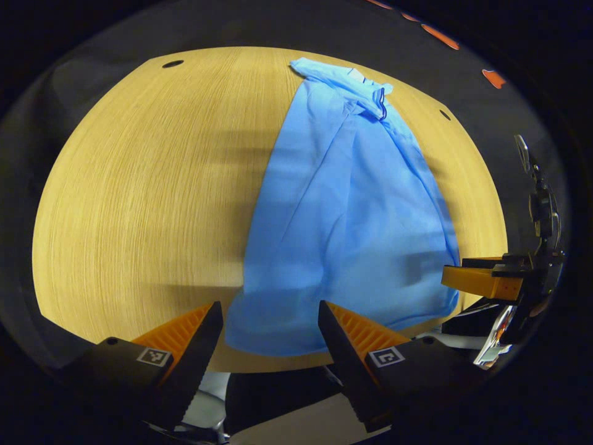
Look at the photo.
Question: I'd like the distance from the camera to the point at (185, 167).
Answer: 17.9 centimeters

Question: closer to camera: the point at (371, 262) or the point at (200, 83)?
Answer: the point at (371, 262)

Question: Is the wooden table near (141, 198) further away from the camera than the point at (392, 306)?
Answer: nope

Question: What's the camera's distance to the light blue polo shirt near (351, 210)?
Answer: 20.5 centimeters

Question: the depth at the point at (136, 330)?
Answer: 11.8 centimeters

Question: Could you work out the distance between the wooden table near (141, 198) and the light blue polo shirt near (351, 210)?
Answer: 22.4 centimeters

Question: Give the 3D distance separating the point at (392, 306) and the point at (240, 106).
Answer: 34.5 centimeters

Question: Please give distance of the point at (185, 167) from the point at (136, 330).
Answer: 20.4 centimeters

